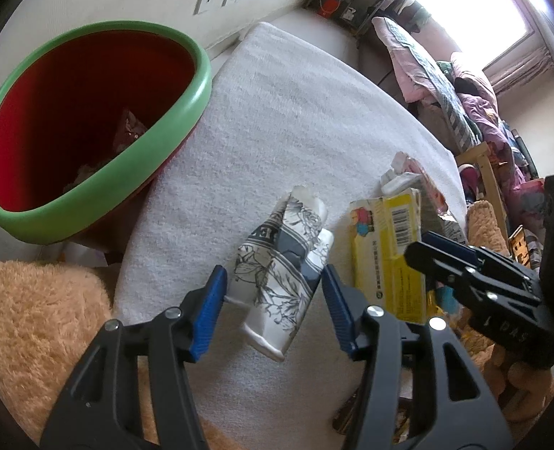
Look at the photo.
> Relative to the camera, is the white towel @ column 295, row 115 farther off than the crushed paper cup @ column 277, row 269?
Yes.
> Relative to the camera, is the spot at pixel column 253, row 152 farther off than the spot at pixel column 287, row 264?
Yes.
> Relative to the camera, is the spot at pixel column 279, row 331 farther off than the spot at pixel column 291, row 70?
No.
